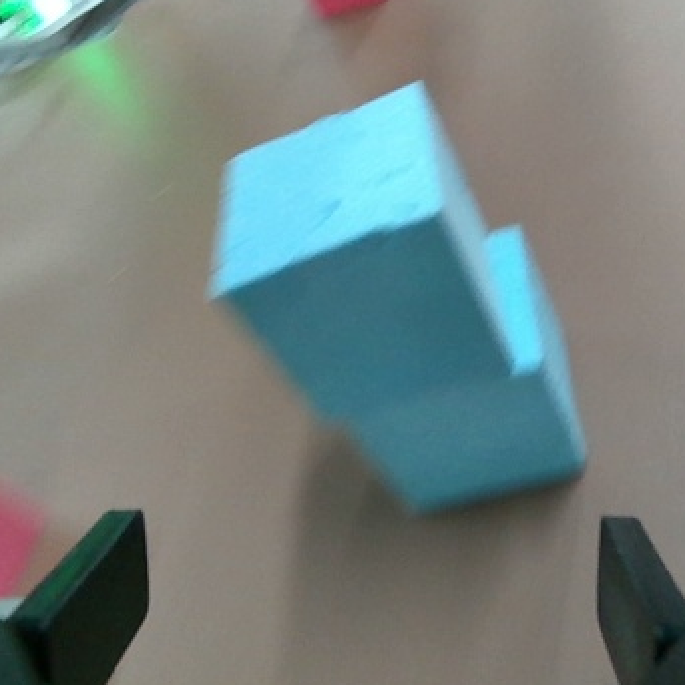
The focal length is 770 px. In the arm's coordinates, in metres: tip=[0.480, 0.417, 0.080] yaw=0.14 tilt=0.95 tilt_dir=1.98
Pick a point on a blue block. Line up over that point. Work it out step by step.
Blue block: pixel (349, 257)
Spot straight below the gripper: (499, 652)
Offset right in the image ≈ 0.006 m, after correcting for the viewing angle (in raw pixels, the point is left of the landing spot)
Offset up in the image ≈ 0.050 m
Image right, in the arm's axes = (cos(yaw), sin(yaw)) = (cos(0.14), sin(0.14)) = (0.990, 0.140)
Image up, in the arm's axes = (-sin(yaw), cos(yaw)) = (-0.140, 0.990)
Move = offset right · image right + offset up · image up = 0.006 · (0.990, 0.140) + 0.050 · (-0.140, 0.990) = (-0.001, 0.050) m
New position = tip + move = (0.480, 0.417) + (-0.001, 0.050) = (0.479, 0.467) m
Length of the move = √((-0.001)² + 0.050²) = 0.050 m
Already lined up (within 0.02 m)? 0.050 ≥ 0.02, so no
